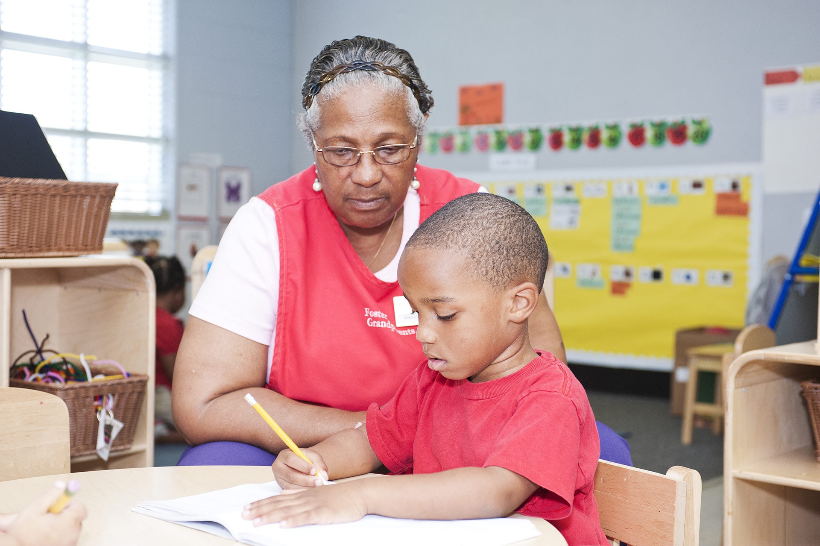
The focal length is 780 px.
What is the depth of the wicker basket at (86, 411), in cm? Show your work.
Opposite edges: (13, 386), (145, 374)
True span: about 37.2 cm
Apparent span = sqrt((145 - 13)^2 + (386 - 374)^2) = 133 px
Depth = focal length * true span / apparent span = 780 * 37.2 / 133 = 218.2 cm
